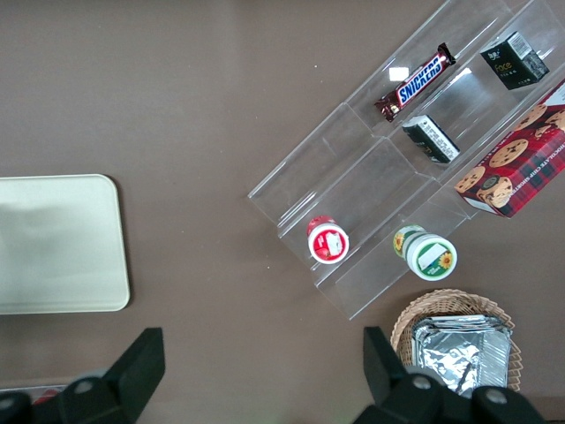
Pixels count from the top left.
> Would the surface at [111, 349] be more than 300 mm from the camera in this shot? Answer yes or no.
Yes
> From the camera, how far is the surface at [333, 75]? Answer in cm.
57.9 cm
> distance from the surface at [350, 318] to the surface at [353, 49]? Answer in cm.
44.8 cm
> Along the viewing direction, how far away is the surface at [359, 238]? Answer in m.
0.614 m
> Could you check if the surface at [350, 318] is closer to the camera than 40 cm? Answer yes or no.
No
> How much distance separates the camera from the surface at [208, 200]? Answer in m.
0.622 m
